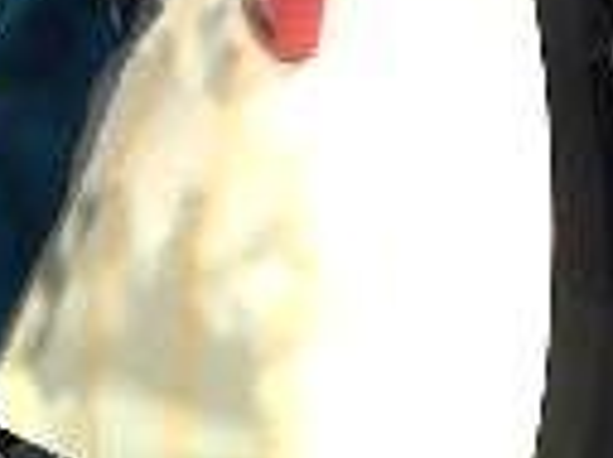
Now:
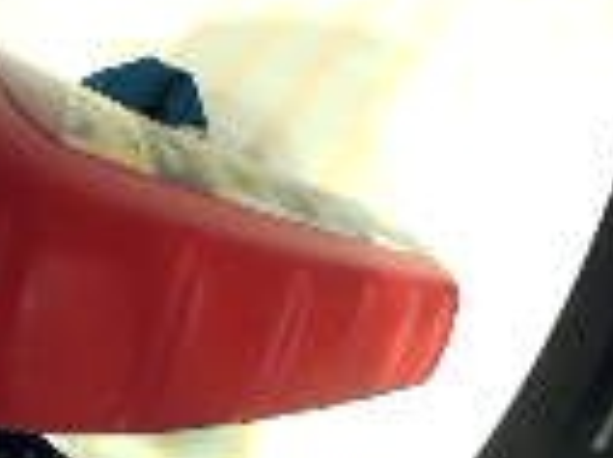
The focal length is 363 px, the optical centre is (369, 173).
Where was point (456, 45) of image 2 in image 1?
out of view
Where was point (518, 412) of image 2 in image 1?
[561, 292]
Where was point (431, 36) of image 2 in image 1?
out of view
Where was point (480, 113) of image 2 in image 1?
out of view
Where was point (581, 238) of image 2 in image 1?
out of view
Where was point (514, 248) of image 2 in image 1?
[469, 2]
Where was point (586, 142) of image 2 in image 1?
out of view
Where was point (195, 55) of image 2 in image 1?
out of view
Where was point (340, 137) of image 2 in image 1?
out of view
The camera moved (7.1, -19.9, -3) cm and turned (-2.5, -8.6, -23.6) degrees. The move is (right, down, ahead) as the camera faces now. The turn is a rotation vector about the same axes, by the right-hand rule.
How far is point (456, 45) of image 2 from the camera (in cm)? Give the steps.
Same point in image 1: out of view, so can't triangulate
Depth ≈ 37.4 cm
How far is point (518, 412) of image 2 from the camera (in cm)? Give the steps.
Same point in image 1: (561, 292)
Lens distortion: too large to triangulate
Depth ≈ 97.4 cm
